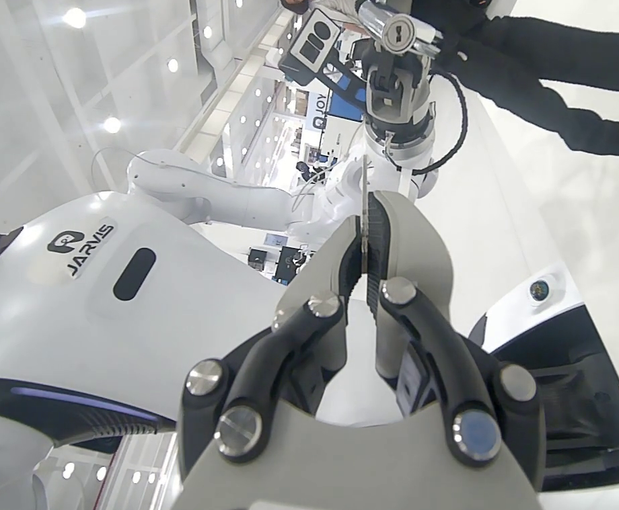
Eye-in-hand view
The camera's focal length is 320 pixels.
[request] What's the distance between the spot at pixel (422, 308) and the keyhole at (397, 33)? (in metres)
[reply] roughly 0.163m
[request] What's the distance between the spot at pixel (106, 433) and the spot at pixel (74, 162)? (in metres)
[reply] roughly 4.251m
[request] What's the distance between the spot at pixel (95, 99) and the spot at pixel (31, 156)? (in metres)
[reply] roughly 0.933m
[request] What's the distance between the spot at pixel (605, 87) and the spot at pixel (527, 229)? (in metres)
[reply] roughly 1.317m
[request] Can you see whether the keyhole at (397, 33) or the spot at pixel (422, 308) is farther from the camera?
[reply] The keyhole at (397, 33) is more distant.
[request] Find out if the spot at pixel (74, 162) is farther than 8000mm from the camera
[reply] No
